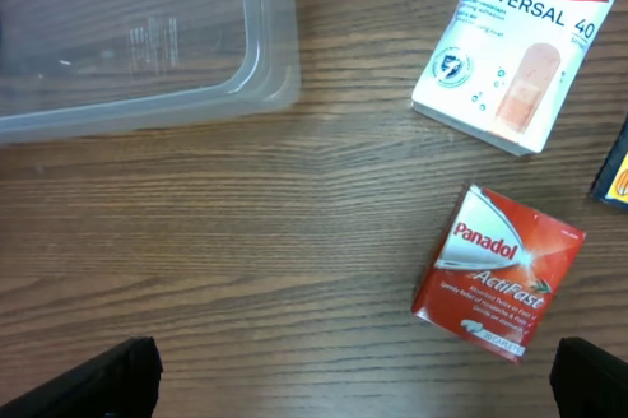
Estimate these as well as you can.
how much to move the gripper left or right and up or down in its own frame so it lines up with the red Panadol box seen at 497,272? Move 8.4 centimetres to the right and 6.2 centimetres down.
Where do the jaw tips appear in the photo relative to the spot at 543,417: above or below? In the photo, the jaw tips are above the spot at 543,417.
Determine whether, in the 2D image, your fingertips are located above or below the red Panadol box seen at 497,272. The fingertips appear below the red Panadol box seen at 497,272 in the 2D image.
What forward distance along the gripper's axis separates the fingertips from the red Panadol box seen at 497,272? That'd be 13.1 centimetres.
